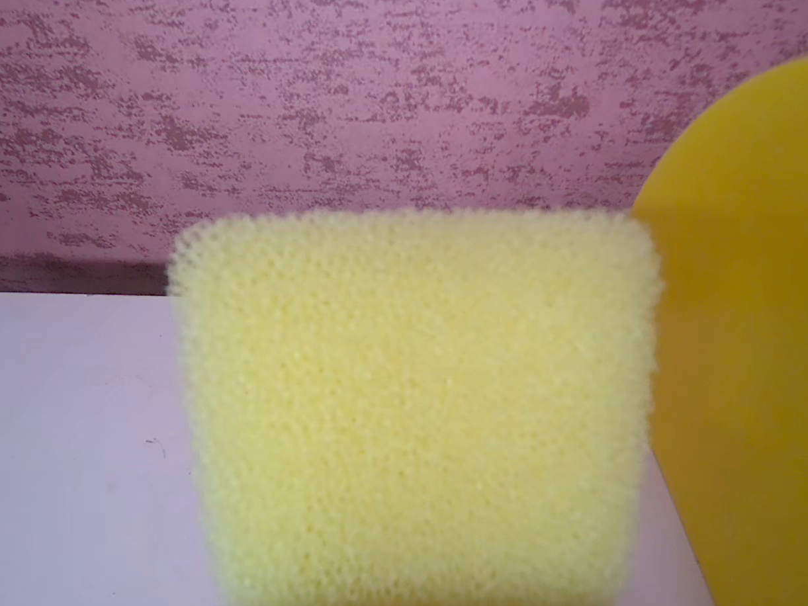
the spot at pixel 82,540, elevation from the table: 0.0 cm
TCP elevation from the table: 5.4 cm
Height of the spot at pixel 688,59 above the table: 8.4 cm
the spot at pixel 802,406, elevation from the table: 6.9 cm
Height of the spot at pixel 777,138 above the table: 11.1 cm
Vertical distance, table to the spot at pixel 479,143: 2.9 cm
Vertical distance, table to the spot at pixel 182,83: 6.0 cm
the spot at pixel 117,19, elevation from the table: 9.4 cm
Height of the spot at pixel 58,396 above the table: 0.0 cm
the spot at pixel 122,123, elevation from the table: 3.2 cm
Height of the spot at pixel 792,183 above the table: 10.5 cm
